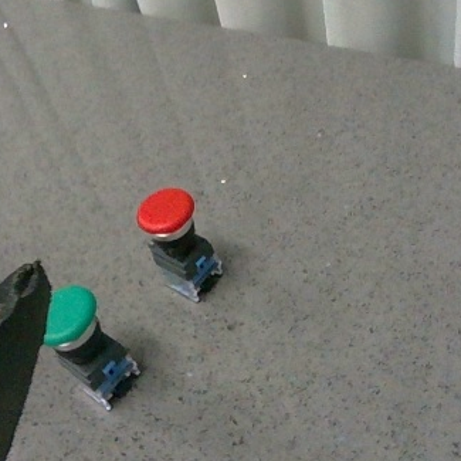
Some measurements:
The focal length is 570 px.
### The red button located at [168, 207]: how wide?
3.5 cm

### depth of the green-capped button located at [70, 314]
31.3 cm

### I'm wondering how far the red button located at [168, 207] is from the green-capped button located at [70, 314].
8.5 cm

